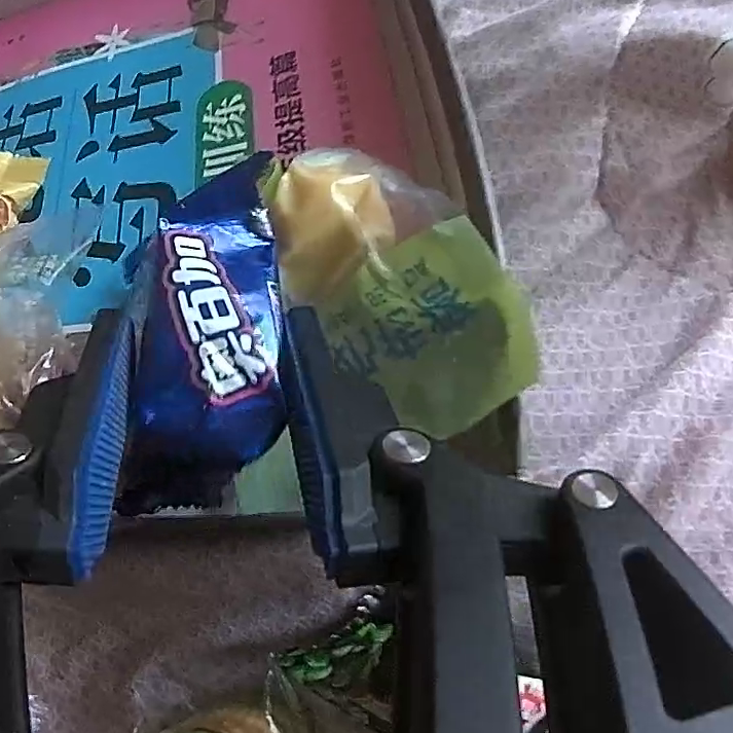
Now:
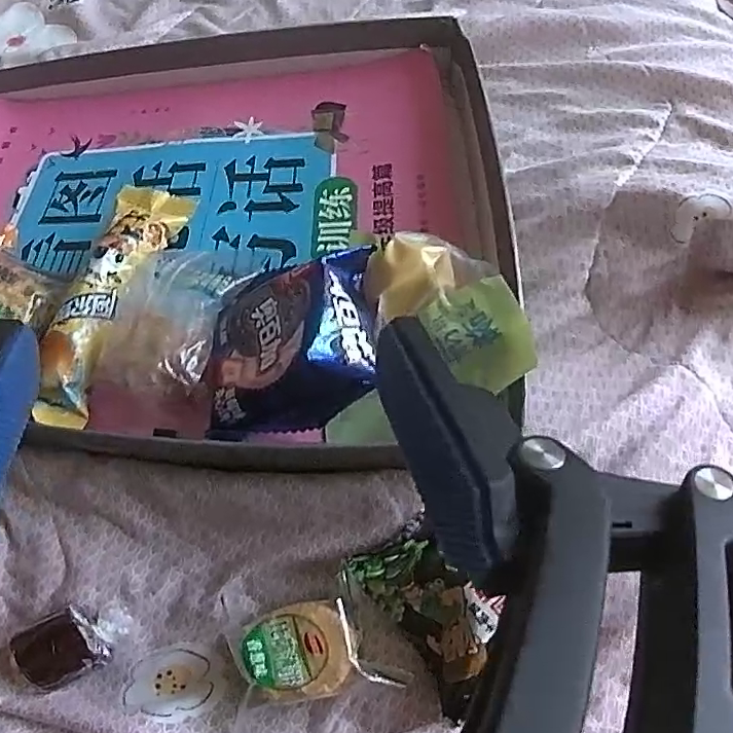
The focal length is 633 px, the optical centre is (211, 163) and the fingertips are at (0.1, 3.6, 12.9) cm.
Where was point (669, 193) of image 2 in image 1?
[698, 37]
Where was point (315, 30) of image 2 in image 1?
out of view
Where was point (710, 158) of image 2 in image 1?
out of view
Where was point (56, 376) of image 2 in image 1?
out of view
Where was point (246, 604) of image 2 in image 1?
[171, 691]
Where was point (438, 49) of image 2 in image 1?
out of view
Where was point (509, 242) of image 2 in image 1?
[468, 143]
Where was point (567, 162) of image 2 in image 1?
[543, 10]
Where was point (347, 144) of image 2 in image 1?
[236, 35]
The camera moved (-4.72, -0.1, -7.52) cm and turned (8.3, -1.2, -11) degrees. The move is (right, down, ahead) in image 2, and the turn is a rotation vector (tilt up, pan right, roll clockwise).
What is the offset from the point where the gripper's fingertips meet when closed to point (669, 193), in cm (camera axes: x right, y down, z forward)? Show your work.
Same point in image 1: (698, 37)
Lens distortion: too large to triangulate
Estimated depth ~ 20.6 cm
Right of the camera ~ 18.5 cm
Down from the camera ~ 1.2 cm
From the fingertips = (right, down, depth) - fingertips = (18.5, 1.2, 20.6) - (0.1, 3.6, 12.9) = (18.4, -2.4, 7.7) cm
Would the fingertips close on that exact spot? no
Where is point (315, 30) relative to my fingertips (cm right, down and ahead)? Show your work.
Same point in image 1: out of view, so can't triangulate
Estimated depth ~ 33.6 cm
Right of the camera ~ 5.6 cm
Down from the camera ~ -7.3 cm
From the fingertips = (right, down, depth) - fingertips = (5.6, -7.3, 33.6) - (0.1, 3.6, 12.9) = (5.5, -10.9, 20.7) cm
Would the fingertips close on that exact spot? no
